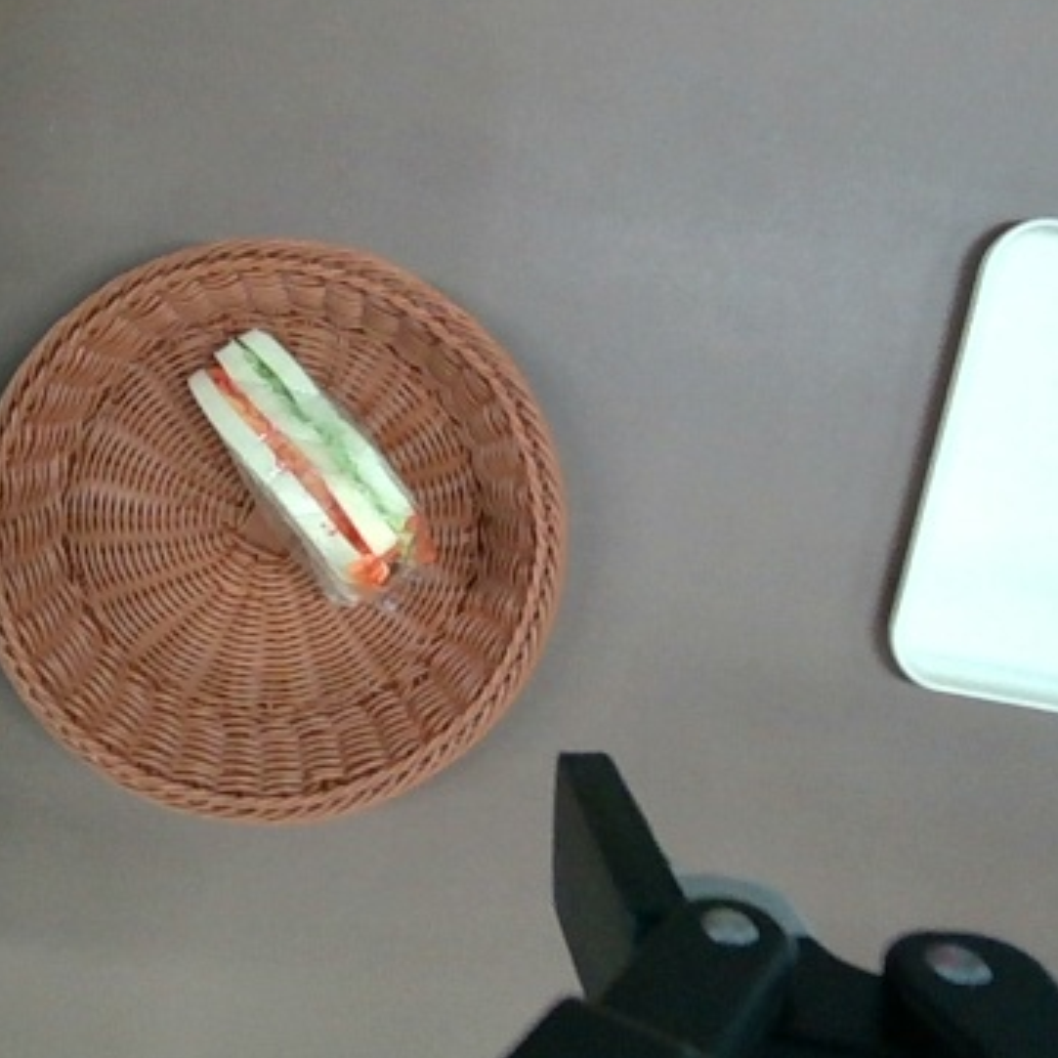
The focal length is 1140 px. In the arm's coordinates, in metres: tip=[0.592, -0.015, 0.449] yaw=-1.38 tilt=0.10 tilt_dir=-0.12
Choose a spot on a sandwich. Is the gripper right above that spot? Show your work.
Sandwich: at (306, 473)
Going straight down, the gripper lands at: (325, 453)
Error right in the picture ≈ -0.008 m
Error up in the picture ≈ -0.009 m
Picture right, in the arm's axes = (cos(yaw), sin(yaw)) = (cos(-1.38), sin(-1.38)) = (0.190, -0.982)
Picture up, in the arm's axes = (-sin(yaw), cos(yaw)) = (0.982, 0.190)
Move = error right × picture right + error up × picture up = -0.008 × (0.190, -0.982) + (-0.009) × (0.982, 0.190) = (-0.010, 0.006) m
New position = tip + move = (0.592, -0.015) + (-0.010, 0.006) = (0.582, -0.009) m
Distance to move = √((-0.010)² + 0.006²) = 0.012 m
Lined up (within 0.02 m)? 0.012 < 0.02, so yes
